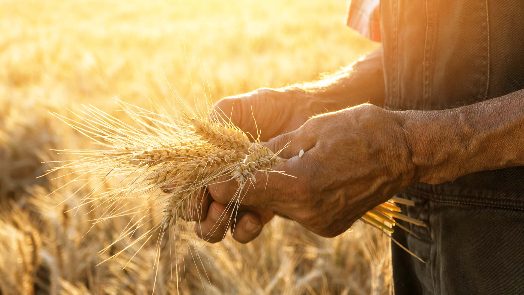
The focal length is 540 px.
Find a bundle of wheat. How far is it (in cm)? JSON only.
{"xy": [173, 165], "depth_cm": 49.1}
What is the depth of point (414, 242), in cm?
55.4
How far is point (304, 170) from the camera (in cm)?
46.8
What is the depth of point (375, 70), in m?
0.618
